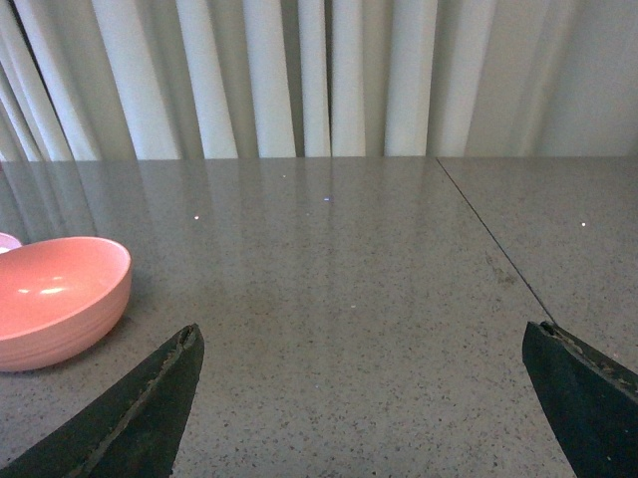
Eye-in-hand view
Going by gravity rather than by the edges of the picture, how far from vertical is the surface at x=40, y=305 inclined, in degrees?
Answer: 70°
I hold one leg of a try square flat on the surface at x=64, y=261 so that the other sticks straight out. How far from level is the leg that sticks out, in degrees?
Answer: 19°
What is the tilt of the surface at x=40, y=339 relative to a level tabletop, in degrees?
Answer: 76°
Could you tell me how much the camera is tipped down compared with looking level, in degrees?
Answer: 30°
